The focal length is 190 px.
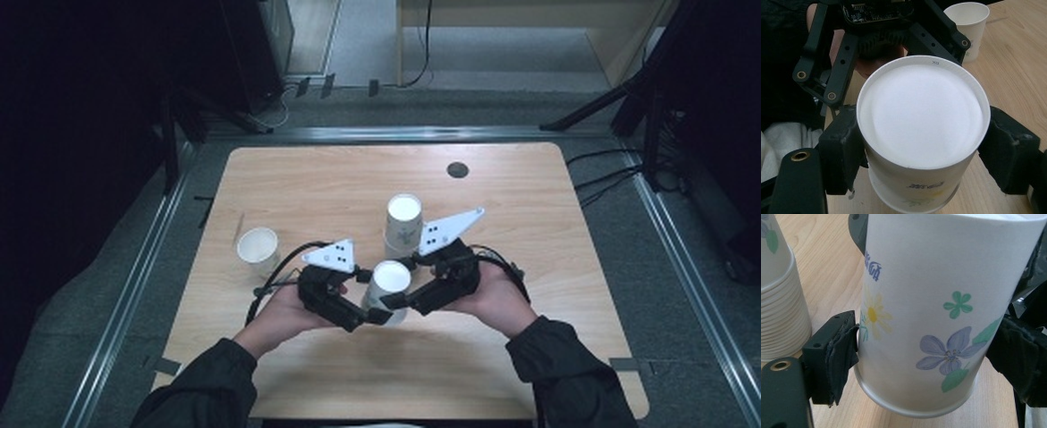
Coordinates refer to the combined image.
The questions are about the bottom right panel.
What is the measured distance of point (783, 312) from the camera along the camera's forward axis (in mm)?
154

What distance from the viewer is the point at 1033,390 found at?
0.247 ft

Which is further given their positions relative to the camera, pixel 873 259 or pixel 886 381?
pixel 886 381

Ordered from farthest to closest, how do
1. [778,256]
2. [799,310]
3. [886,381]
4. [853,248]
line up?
1. [853,248]
2. [799,310]
3. [778,256]
4. [886,381]

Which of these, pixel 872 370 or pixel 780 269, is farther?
pixel 780 269

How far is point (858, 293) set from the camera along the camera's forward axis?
0.266 meters

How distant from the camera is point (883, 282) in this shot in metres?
0.062

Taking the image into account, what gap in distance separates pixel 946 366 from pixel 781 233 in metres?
0.137

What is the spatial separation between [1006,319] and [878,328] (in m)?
0.059

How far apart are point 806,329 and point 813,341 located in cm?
14.6

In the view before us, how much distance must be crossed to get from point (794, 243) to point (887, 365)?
303 mm

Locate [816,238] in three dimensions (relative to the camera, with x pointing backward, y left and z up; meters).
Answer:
(-0.315, 0.143, 0.136)

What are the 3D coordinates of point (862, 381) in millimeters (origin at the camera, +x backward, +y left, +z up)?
(-97, 21, -30)

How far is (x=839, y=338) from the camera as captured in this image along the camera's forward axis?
0.077 meters

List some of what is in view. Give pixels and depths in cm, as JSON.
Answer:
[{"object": "cup", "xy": [936, 303], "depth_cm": 6.0}]

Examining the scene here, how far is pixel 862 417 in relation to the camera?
0.590ft

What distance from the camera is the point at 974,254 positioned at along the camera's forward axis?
0.051 metres

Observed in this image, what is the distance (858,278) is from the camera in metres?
0.283
